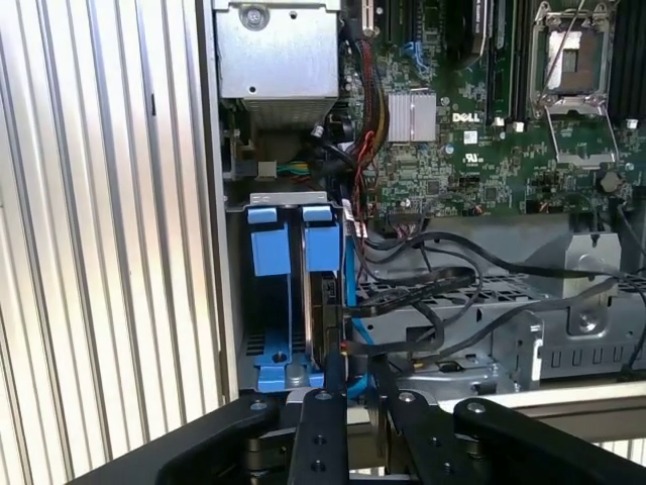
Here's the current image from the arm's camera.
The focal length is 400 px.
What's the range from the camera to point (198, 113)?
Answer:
35.8 centimetres
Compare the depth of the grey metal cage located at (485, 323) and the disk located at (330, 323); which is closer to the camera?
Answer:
the disk
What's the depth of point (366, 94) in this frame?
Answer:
29.4 centimetres
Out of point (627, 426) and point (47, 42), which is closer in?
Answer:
point (627, 426)
